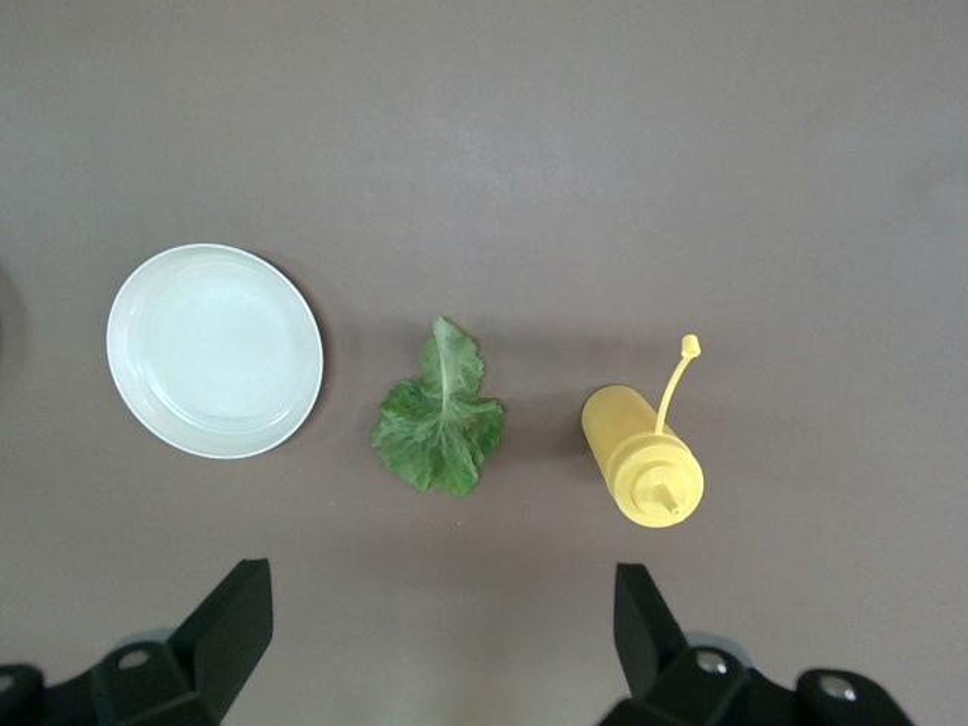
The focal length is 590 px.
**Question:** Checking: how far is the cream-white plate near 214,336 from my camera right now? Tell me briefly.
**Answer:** The depth of the cream-white plate near 214,336 is 542 mm.

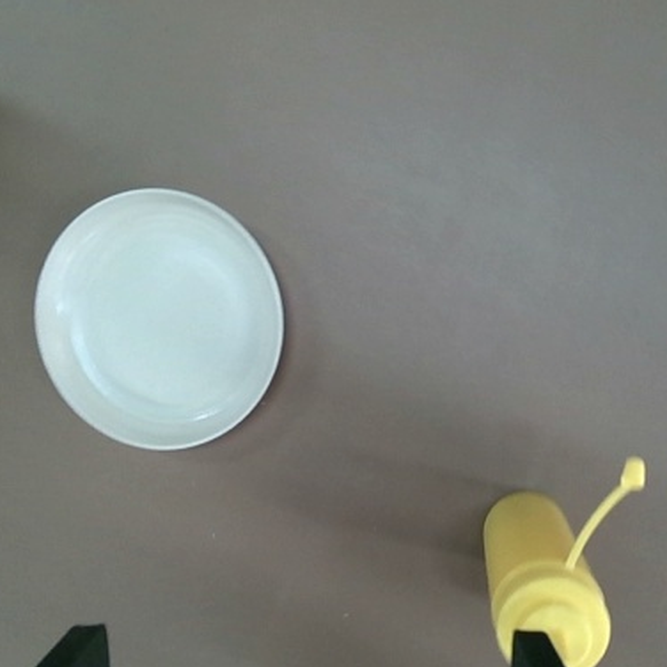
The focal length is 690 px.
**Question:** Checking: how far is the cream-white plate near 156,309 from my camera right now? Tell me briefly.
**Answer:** The depth of the cream-white plate near 156,309 is 541 mm.

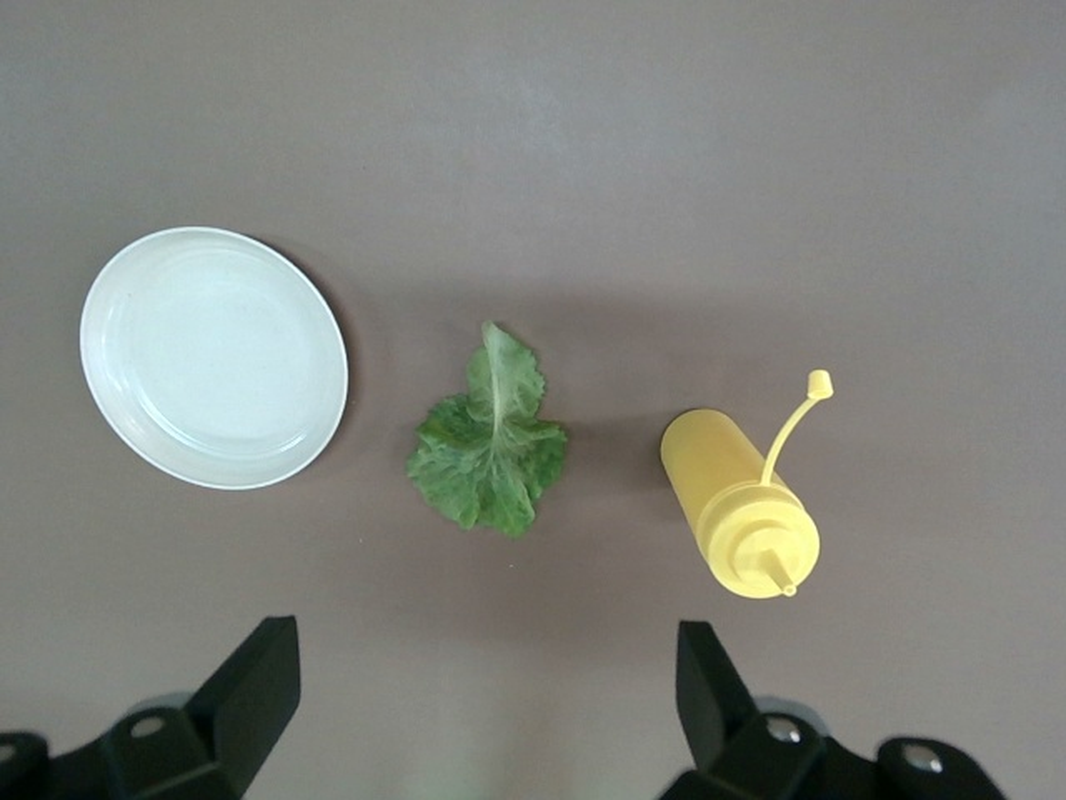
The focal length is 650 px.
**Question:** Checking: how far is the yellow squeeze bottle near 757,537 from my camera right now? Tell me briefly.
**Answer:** The depth of the yellow squeeze bottle near 757,537 is 342 mm.

